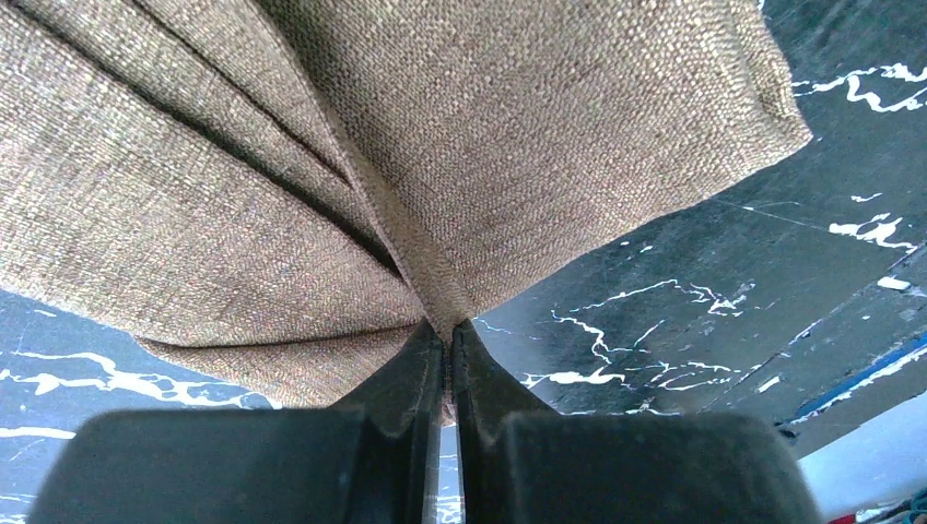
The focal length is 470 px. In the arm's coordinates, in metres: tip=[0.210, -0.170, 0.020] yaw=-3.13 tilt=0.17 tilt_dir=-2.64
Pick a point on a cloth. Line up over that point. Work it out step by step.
Cloth: pixel (307, 171)
Spot straight below the gripper: (447, 322)
Offset right in the picture ~ -0.030 m
Offset up in the picture ~ 0.059 m
Picture right, in the arm's axes = (cos(yaw), sin(yaw)) = (cos(-3.13), sin(-3.13)) = (-1.000, -0.012)
Picture up, in the arm's axes = (-sin(yaw), cos(yaw)) = (0.012, -1.000)
Move = offset right * picture right + offset up * picture up = -0.030 * (-1.000, -0.012) + 0.059 * (0.012, -1.000) = (0.031, -0.059) m
Goal = tip + move = (0.210, -0.170) + (0.031, -0.059) = (0.241, -0.229) m
Distance to move = sqrt(0.031**2 + (-0.059)**2) = 0.067 m
Lined up already (within 0.02 m)? 0.067 >= 0.02, so no
